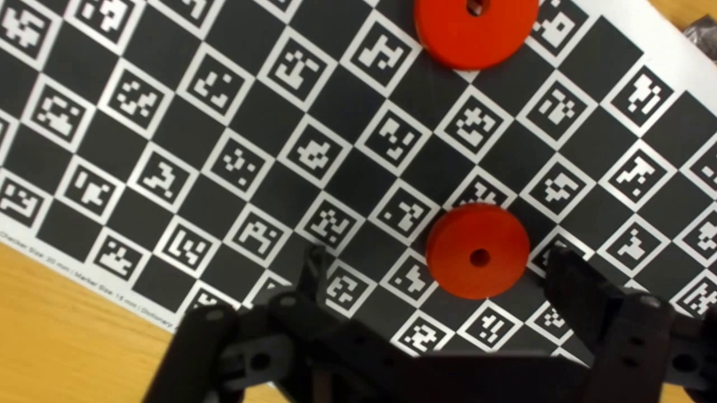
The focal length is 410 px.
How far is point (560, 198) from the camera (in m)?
0.151
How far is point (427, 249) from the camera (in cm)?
15.1
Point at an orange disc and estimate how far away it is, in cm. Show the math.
Position in the image: (479, 245)
Opposite edges: (427, 241), (527, 261)
Apparent span = sqrt((527 - 427)^2 + (261 - 241)^2) = 102 px
Actual span ≈ 3.7 cm
Depth = focal length * actual span / apparent span = 410 * 3.7 / 102 = 14.9 cm
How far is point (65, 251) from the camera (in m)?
0.160
